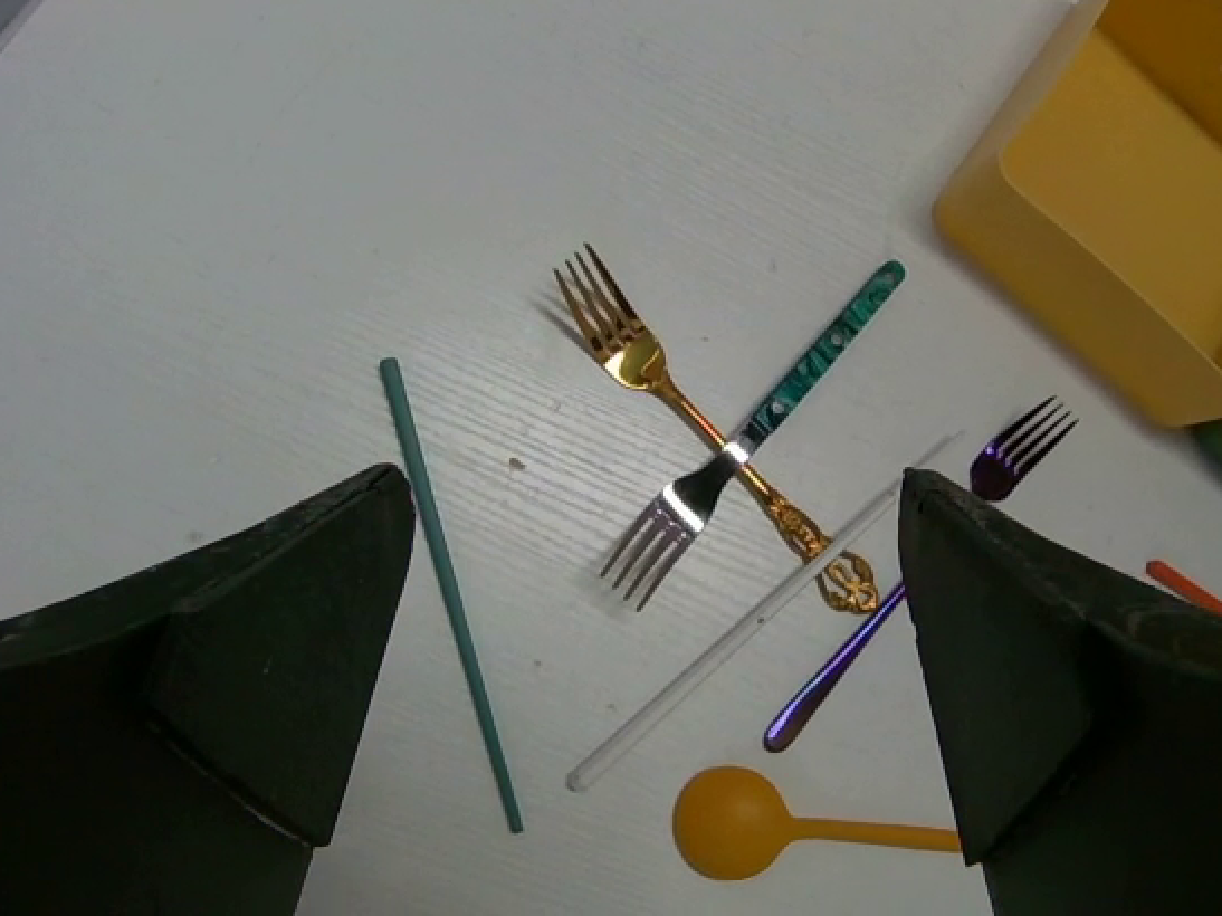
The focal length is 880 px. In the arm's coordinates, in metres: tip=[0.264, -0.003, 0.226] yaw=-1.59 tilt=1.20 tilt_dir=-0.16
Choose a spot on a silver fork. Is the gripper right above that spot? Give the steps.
Silver fork: pixel (678, 514)
Going straight down, the gripper lands at: (494, 580)
Offset right in the image ≈ 0.073 m
Offset up in the image ≈ 0.028 m
Image right, in the arm's axes = (cos(yaw), sin(yaw)) = (cos(-1.59), sin(-1.59)) = (-0.019, -1.000)
Image up, in the arm's axes = (-sin(yaw), cos(yaw)) = (1.000, -0.019)
Move = offset right · image right + offset up · image up = 0.073 · (-0.019, -1.000) + 0.028 · (1.000, -0.019) = (0.027, -0.074) m
Target = tip + move = (0.264, -0.003) + (0.027, -0.074) = (0.291, -0.077) m
Distance to move = √(0.027² + (-0.074)²) = 0.079 m
Lined up (within 0.02 m)? 0.079 ≥ 0.02, so no
